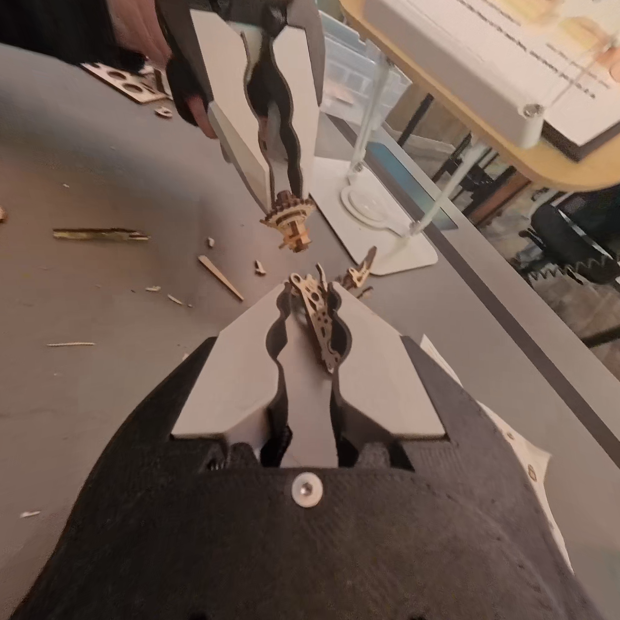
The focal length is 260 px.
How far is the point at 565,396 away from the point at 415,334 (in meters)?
0.230

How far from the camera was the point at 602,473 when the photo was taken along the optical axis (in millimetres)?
278

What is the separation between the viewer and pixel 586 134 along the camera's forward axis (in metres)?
0.188

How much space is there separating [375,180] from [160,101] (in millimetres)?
321

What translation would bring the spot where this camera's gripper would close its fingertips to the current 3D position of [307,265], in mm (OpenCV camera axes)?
(-3, -32, 119)

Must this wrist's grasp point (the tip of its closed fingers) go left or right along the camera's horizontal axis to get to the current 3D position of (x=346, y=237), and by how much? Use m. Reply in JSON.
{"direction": "right", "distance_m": 0.044}

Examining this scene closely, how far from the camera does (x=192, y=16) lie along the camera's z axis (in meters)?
0.132

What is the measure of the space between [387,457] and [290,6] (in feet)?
0.768

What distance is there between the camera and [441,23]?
23.1 centimetres

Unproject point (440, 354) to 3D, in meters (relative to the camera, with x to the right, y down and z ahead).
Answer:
(0.139, 0.047, 0.276)

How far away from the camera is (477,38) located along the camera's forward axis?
222 millimetres

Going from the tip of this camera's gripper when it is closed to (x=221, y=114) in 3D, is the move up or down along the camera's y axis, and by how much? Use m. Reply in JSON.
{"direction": "up", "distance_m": 0.093}

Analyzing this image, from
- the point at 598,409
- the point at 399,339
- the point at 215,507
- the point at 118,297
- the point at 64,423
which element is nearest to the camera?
the point at 215,507

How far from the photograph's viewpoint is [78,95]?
271 mm

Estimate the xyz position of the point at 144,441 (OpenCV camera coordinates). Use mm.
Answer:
(-39, 31, 61)

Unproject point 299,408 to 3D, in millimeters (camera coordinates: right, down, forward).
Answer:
(-8, 71, 189)

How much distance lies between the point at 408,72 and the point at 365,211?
0.471 feet

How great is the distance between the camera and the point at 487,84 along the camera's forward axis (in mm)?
199

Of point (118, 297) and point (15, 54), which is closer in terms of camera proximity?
point (118, 297)

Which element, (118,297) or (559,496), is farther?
(559,496)

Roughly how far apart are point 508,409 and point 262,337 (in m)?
0.306

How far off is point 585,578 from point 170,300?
388 mm

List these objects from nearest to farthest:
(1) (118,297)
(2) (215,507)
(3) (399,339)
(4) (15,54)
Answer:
(2) (215,507)
(3) (399,339)
(1) (118,297)
(4) (15,54)

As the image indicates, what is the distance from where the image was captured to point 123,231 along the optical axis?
199mm

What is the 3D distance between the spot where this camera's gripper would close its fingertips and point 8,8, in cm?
26.6

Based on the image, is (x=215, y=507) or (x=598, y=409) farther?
(x=598, y=409)

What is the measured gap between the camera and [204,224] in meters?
0.246
